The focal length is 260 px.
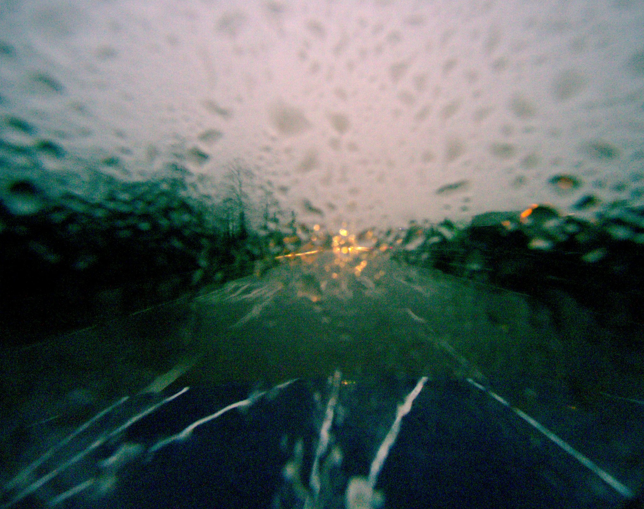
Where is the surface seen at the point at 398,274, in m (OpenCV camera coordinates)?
(4.26, 1.07, 13.88)

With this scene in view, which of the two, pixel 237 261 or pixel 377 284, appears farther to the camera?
pixel 237 261

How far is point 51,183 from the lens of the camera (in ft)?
122

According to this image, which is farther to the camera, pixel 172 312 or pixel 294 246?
pixel 294 246

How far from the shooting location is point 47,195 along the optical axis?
1452 inches

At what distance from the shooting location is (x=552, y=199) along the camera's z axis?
226 cm

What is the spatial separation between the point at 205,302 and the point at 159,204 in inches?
277

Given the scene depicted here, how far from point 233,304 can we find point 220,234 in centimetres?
5405

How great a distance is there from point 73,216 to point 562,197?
4058 cm

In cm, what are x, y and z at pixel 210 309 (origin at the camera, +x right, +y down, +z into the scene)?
(-325, 162, 782)

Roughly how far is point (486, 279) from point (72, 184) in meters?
40.9

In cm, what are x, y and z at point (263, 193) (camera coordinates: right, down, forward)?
(-1407, -1496, 6366)

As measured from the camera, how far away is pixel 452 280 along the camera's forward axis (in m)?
10.8

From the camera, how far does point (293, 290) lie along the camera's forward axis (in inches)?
407

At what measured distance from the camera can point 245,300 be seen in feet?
28.9

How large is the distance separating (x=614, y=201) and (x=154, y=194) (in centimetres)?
8722

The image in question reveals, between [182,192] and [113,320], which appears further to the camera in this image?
[182,192]

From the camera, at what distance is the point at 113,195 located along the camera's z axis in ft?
123

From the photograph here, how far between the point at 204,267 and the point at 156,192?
11.9 m

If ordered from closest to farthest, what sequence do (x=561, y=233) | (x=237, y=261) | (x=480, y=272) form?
(x=480, y=272), (x=561, y=233), (x=237, y=261)

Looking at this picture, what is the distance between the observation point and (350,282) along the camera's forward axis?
38.1ft

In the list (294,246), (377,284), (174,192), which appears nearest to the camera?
(377,284)

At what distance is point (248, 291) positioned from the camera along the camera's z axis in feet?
35.3
